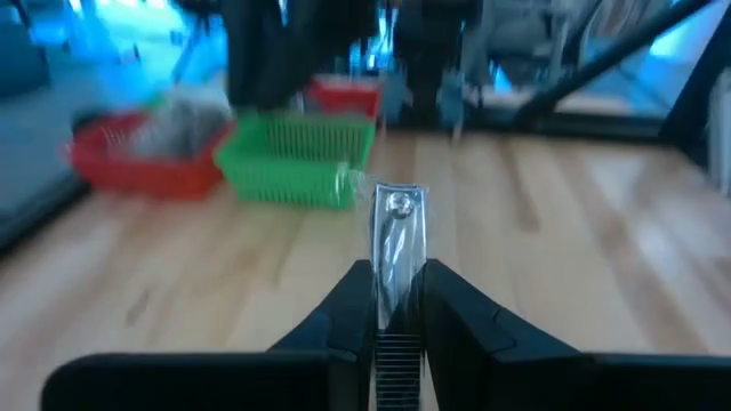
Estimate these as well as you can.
Operator: From where this photo was taken, how far away is the small silvery clipper-like toiletry at x=399, y=228 in cm? Round it.
Robot: Roughly 10 cm.
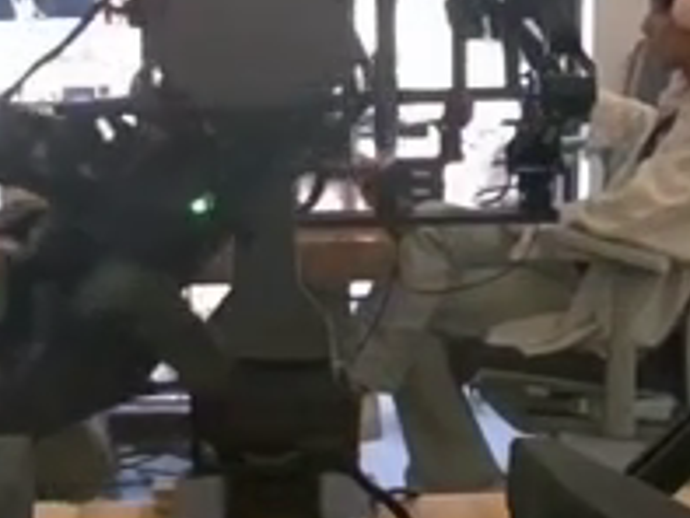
Operator: From where this photo was taken, how far away is the spot at pixel x=432, y=439 in cm? Round it.
Robot: Roughly 213 cm.
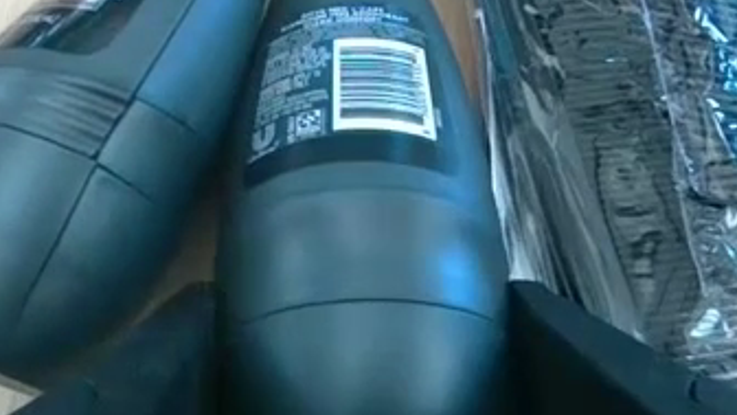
Operator: From where this photo was taken, how far away is the spot at pixel x=641, y=77 in cm? Round it.
Robot: Roughly 13 cm.
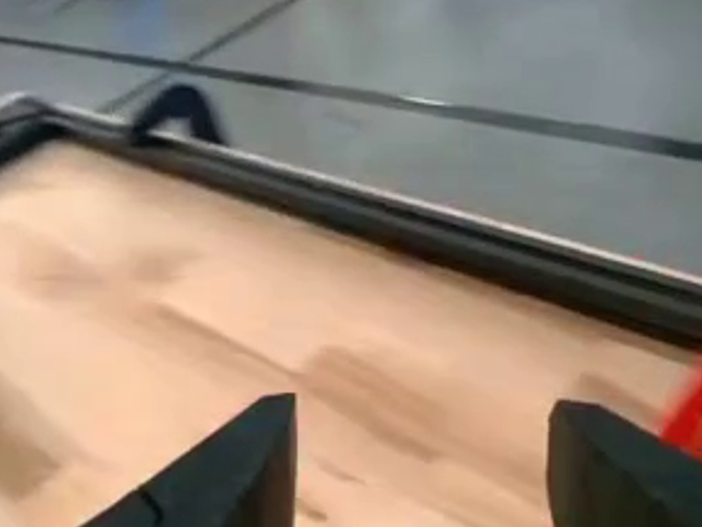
Operator: From where this photo was taken, how far away is the black frame rail at x=371, y=213 in cm? Round it.
Robot: Roughly 44 cm.
